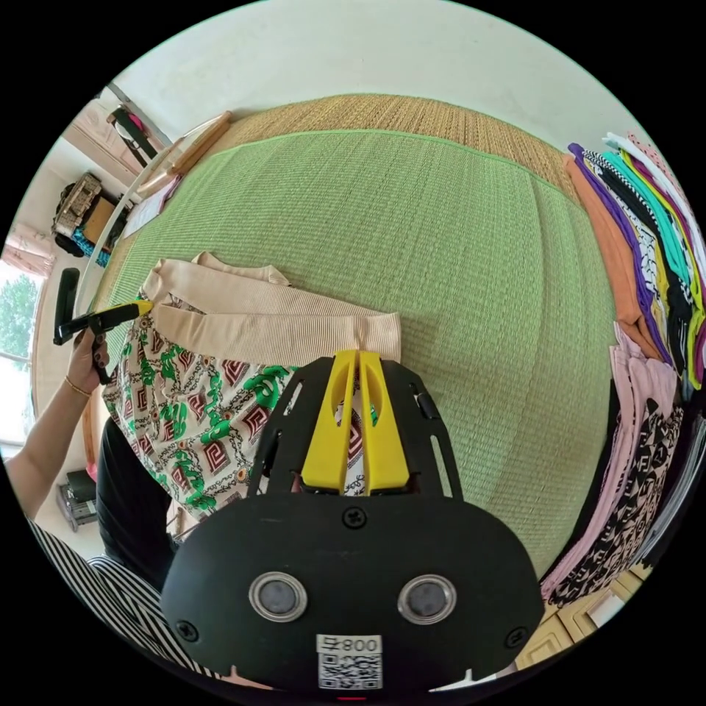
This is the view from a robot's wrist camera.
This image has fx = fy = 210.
**What's the camera's distance to the surface at (445,373)?**
about 197 mm

**What distance is there between the surface at (454,371) and the surface at (262,411)?**
about 211 mm

**Compute the depth of the surface at (211,362) in camera coordinates.**
about 235 mm

**What's the depth of the surface at (209,503) in this frame?**
about 199 mm

**What is the depth value of the surface at (493,334)?**
about 193 mm

